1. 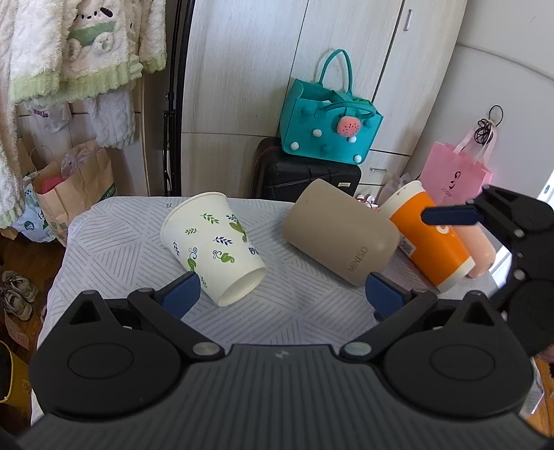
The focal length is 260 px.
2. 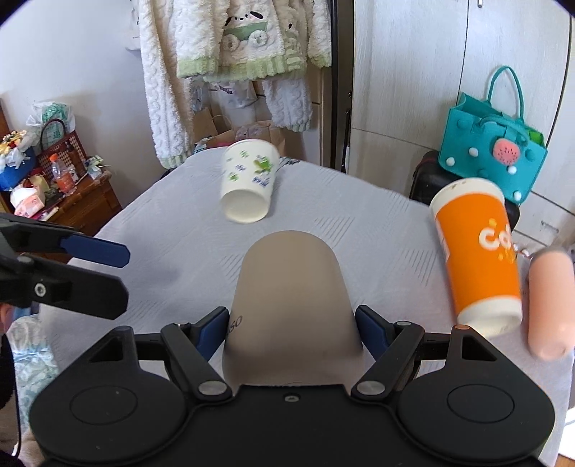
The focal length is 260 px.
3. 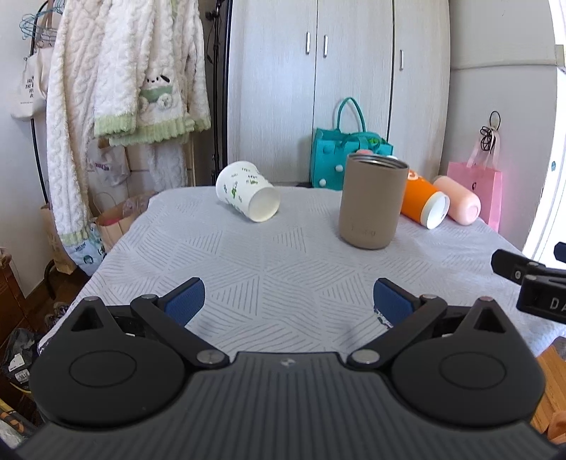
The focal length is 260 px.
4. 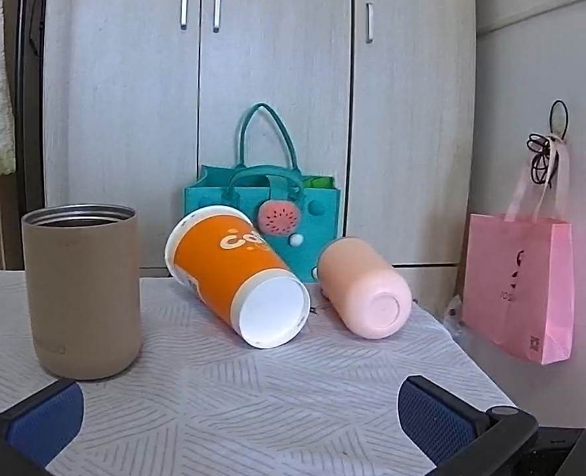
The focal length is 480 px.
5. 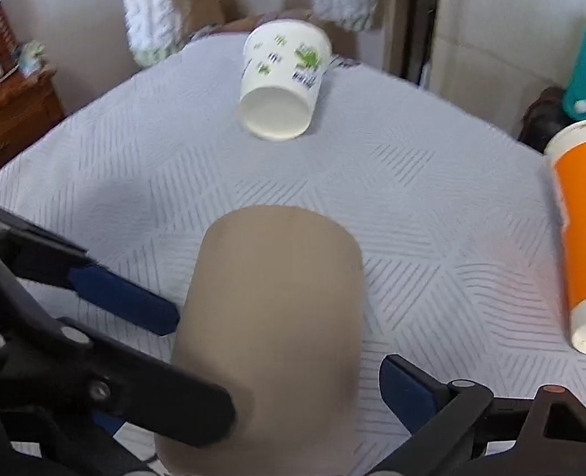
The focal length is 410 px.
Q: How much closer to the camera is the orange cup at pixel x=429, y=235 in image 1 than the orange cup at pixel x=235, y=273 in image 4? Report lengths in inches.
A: 3.5
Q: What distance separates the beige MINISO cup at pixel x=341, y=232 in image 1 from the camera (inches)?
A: 9.0
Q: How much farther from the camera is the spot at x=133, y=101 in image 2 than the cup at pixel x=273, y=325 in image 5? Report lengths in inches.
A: 35.9
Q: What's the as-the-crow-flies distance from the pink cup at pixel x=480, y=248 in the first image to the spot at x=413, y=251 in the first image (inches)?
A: 4.9
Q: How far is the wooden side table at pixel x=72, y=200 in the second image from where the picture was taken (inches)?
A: 28.0
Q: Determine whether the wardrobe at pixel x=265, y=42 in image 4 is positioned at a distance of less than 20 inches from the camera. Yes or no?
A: No
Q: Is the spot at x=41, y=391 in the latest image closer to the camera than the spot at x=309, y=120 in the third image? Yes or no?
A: Yes
